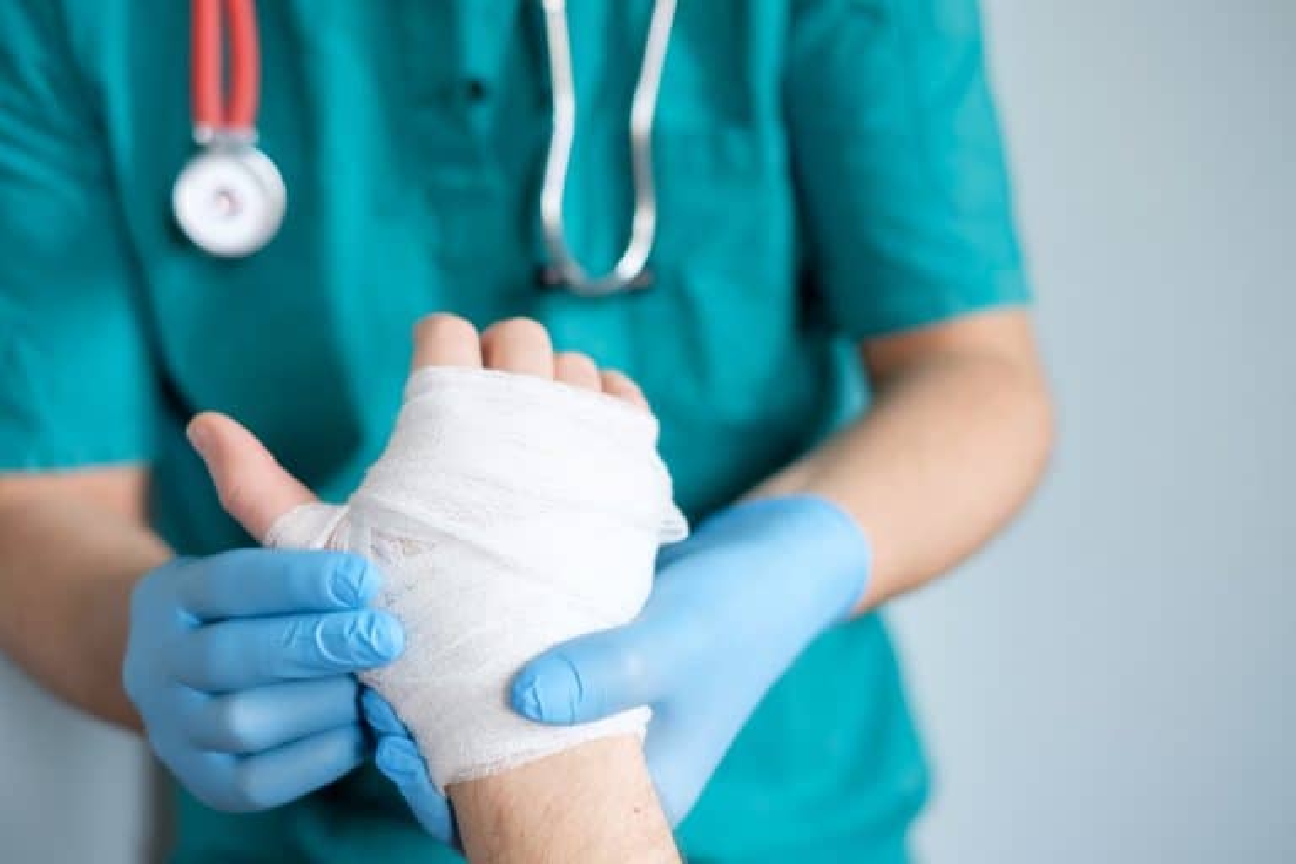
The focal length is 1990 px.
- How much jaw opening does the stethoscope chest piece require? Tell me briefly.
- 1.8 inches, roughly.
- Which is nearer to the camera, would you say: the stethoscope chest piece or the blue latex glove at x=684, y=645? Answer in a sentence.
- Pretty sure it's the blue latex glove.
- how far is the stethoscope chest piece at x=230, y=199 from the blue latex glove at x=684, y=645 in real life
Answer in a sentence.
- It's about 10.9 inches.
